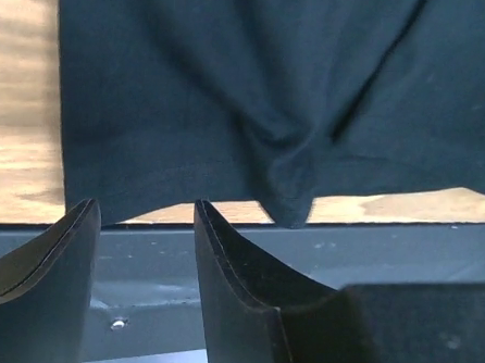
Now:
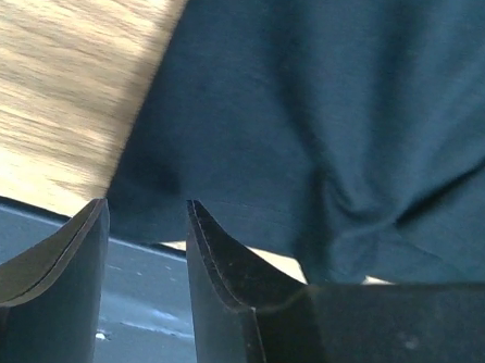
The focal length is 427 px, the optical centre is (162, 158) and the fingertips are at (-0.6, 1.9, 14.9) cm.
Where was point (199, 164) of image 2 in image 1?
[131, 142]
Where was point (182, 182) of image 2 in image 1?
[122, 161]
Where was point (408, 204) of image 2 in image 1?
[329, 120]
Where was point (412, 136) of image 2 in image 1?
[292, 59]
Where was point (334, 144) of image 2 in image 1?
[231, 89]
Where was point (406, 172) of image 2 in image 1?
[300, 91]
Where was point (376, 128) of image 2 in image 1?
[261, 64]
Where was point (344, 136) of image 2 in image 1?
[236, 79]
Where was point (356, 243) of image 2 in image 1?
[291, 168]
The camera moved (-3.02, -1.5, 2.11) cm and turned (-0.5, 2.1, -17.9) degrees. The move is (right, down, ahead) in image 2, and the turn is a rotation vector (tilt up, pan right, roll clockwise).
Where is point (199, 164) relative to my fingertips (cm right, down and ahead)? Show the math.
Same point in image 1: (131, 142)
Lens distortion: small
Corrected for the turn = (131, 142) rotated by (0.5, -2.1, 17.9) degrees = (122, 127)
Parallax in x = 122 - 199 = -77 px
Pixels from centre = 122 - 162 = -40 px
Depth = (focal length * move right - pixels from centre * move ahead) / parallax = (427 * (-3.02) - (-40) * 2.11) / (-77) = (-1289.54 - (-84.4)) / (-77) = -1205.14 / (-77) = 15.7 cm
Right of the camera = (x - centre x) * depth / focal length = (199 - 162) * 15.7 / 427 = 1.4 cm
Down from the camera = (y - centre y) * depth / focal length = (164 - 158) * 15.7 / 427 = 0.2 cm
Offset = (right, down, depth) - fingertips = (1.4, 0.2, 15.7) - (-0.6, 1.9, 14.9) = (2.0, -1.7, 0.8) cm
Between the fingers? no
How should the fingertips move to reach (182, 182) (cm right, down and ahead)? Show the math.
Same point in image 1: (122, 161)
Lens distortion: small
Corrected for the turn = (122, 161) rotated by (0.5, -2.1, 17.9) degrees = (108, 142)
Parallax in x = 108 - 182 = -74 px
Pixels from centre = 108 - 162 = -54 px
Depth = (focal length * move right - pixels from centre * move ahead) / parallax = (427 * (-3.02) - (-54) * 2.11) / (-74) = (-1289.54 - (-113.94)) / (-74) = -1175.6 / (-74) = 15.9 cm
Right of the camera = (x - centre x) * depth / focal length = (182 - 162) * 15.9 / 427 = 0.7 cm
Down from the camera = (y - centre y) * depth / focal length = (182 - 158) * 15.9 / 427 = 0.9 cm
Offset = (right, down, depth) - fingertips = (0.7, 0.9, 15.9) - (-0.6, 1.9, 14.9) = (1.3, -1.0, 1.0) cm
Between the fingers? maybe
